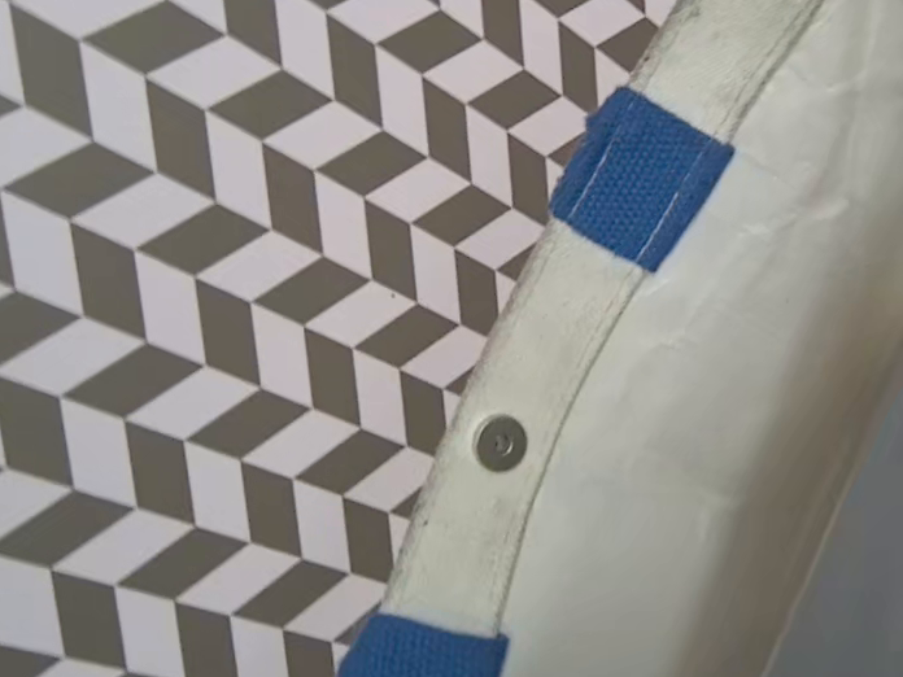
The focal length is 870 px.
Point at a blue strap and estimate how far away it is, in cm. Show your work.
Position in the image: (649, 164)
Opposite edges: (601, 245), (673, 115)
Size in the image = √((673 - 601)² + (245 - 115)²) = 149 px
True size ≈ 3.7 cm
Depth = focal length · true size / size in the image = 870 · 3.7 / 149 = 21.6 cm
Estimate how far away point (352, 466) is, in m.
0.361
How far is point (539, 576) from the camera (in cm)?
22.7
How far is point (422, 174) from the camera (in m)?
0.363
